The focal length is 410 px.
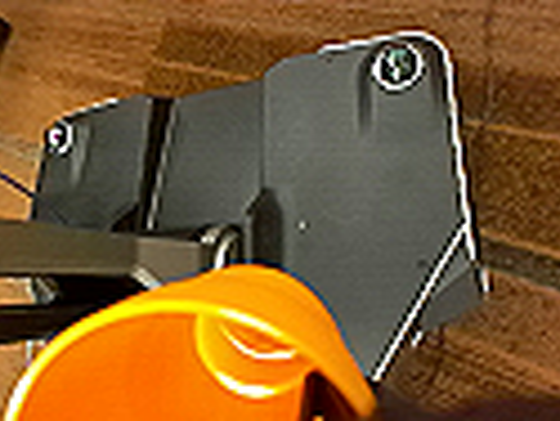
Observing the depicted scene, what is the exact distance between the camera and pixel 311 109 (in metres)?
0.497

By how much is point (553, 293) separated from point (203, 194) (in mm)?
546

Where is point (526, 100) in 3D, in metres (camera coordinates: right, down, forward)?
(0.406, -0.182, 0.670)

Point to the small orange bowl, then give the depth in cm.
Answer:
[194,365], 15.9 cm

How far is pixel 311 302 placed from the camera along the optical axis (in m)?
0.149

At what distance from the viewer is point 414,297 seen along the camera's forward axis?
40.4 cm

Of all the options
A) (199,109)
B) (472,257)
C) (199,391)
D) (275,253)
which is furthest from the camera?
(199,109)

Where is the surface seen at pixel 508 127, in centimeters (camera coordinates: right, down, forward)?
(37.8, -13.8, 67.3)

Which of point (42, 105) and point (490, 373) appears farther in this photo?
point (42, 105)

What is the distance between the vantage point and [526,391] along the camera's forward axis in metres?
0.614

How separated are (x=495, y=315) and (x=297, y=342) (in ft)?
2.113

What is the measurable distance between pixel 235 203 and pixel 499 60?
52.7 centimetres

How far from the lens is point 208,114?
0.598 m

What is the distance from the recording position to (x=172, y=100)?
0.642m

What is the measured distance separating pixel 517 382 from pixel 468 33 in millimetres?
588

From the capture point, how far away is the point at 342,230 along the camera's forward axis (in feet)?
1.474

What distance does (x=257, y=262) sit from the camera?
1.528 ft

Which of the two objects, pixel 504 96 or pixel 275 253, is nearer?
pixel 275 253
